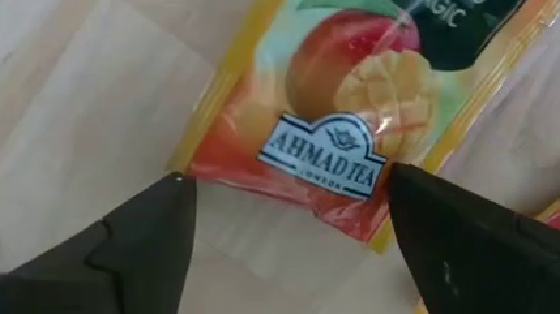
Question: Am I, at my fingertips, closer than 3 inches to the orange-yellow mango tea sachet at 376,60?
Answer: yes

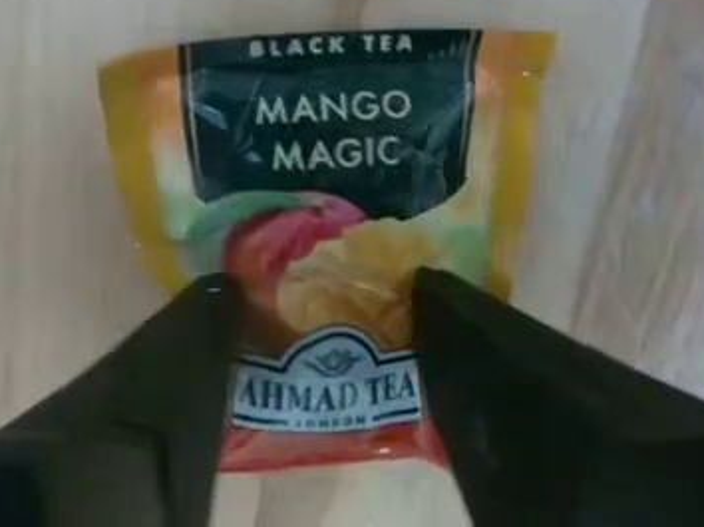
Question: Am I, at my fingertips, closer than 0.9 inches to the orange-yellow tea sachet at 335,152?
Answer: no

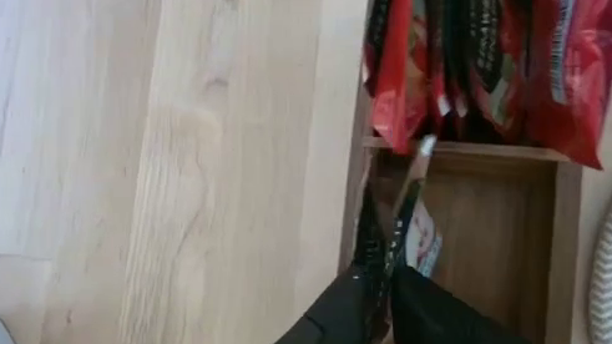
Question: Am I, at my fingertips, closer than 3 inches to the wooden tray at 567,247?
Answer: no

